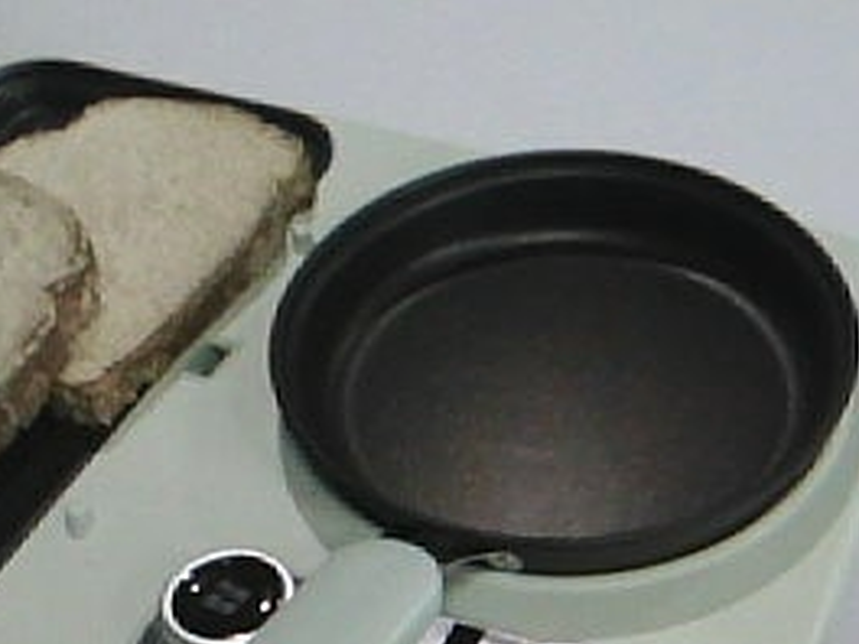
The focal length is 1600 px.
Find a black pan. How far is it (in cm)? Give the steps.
Location: (561, 359)
Edges: (271, 364), (857, 364)
Size in pixels = 857 − 271 = 586 px
Actual size ≈ 16.3 cm
Depth = focal length × actual size / size in pixels = 1600 × 16.3 / 586 = 44.5 cm
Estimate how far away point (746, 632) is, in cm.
40.4
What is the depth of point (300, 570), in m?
0.41
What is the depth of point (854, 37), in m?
0.70
